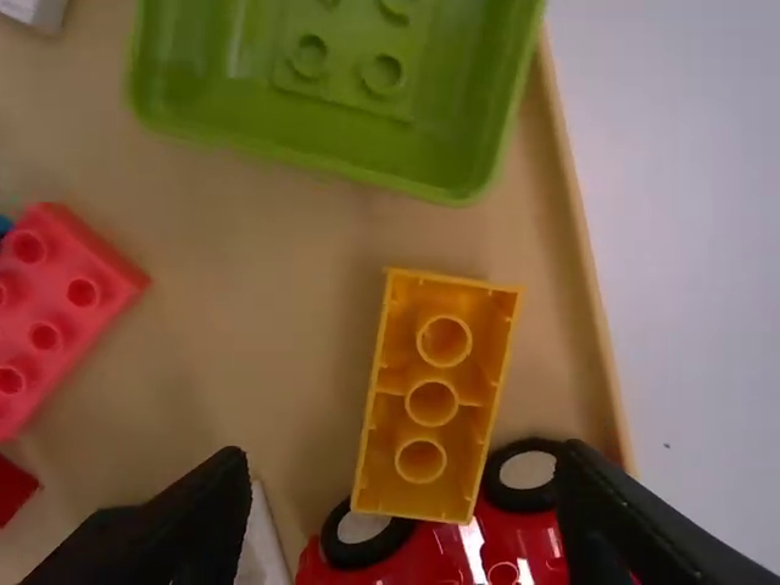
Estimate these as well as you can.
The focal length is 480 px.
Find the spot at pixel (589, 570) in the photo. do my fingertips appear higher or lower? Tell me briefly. In the photo, the fingertips appear higher than the spot at pixel (589, 570).
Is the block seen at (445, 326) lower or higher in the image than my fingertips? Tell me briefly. The block seen at (445, 326) is higher in the image.
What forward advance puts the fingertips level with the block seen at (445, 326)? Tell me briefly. 3.7 cm ahead.
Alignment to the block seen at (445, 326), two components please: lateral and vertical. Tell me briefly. 1.1 cm right and 1.2 cm up.
